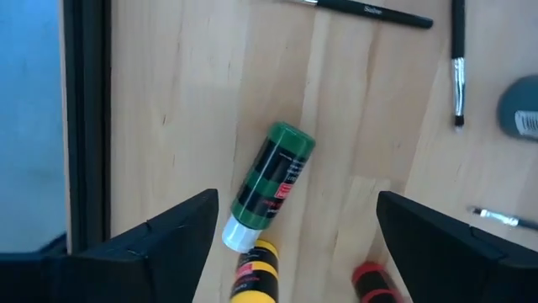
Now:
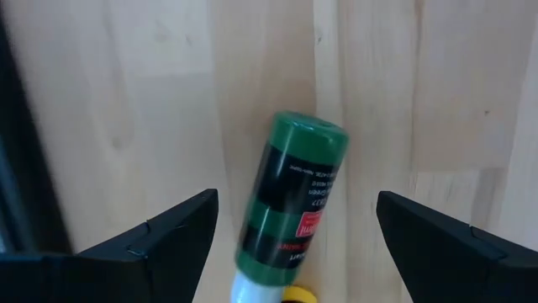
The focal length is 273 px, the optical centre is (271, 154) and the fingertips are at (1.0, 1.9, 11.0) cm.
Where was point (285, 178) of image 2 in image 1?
[275, 160]
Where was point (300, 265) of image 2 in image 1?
[273, 218]
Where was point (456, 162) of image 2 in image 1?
[378, 173]
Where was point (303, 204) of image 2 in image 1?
[282, 177]
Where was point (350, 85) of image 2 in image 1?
[323, 113]
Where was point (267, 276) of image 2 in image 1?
[252, 220]
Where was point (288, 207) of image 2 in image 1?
[273, 177]
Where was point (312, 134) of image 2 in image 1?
[295, 137]
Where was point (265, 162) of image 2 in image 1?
[264, 148]
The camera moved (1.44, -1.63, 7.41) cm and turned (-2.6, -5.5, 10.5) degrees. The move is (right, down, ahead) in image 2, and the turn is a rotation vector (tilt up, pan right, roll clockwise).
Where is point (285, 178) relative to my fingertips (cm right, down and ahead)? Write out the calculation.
In image 1: (275, 160)
Lens distortion: small
Without the rotation = (275, 160) rotated by (2.6, 5.5, -10.5) degrees = (301, 144)
Shift in y = 144 - 178 = -34 px
Pixels from centre = 144 - 154 = -10 px
Depth = (focal length × move down - pixels from centre × move ahead) / shift = (273 × (-1.63) - (-10) × 7.41) / (-34) = (-444.99 - (-74.1)) / (-34) = -370.89 / (-34) = 10.9 cm
Right of the camera = (x - centre x) × depth / focal length = (285 - 271) × 10.9 / 273 = 0.6 cm
Down from the camera = (y - centre y) × depth / focal length = (178 - 154) × 10.9 / 273 = 1.0 cm
From the fingertips = (right, down, depth) - fingertips = (0.6, 1.0, 10.9) - (1.0, 1.9, 11.0) = (-0.4, -0.9, -0.1) cm
Between the fingers? yes
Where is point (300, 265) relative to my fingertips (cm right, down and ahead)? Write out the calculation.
In image 1: (273, 218)
Lens distortion: small
Without the rotation = (273, 218) rotated by (2.6, 5.5, -10.5) degrees = (310, 202)
Shift in y = 202 - 265 = -63 px
Pixels from centre = 202 - 154 = 48 px
Depth = (focal length × move down - pixels from centre × move ahead) / shift = (273 × (-1.63) - 48 × 7.41) / (-63) = (-444.99 - 355.68) / (-63) = -800.67 / (-63) = 12.7 cm
Right of the camera = (x - centre x) × depth / focal length = (300 - 271) × 12.7 / 273 = 1.3 cm
Down from the camera = (y - centre y) × depth / focal length = (265 - 154) × 12.7 / 273 = 5.2 cm
From the fingertips = (right, down, depth) - fingertips = (1.3, 5.2, 12.7) - (1.0, 1.9, 11.0) = (0.3, 3.3, 1.7) cm
Between the fingers? no
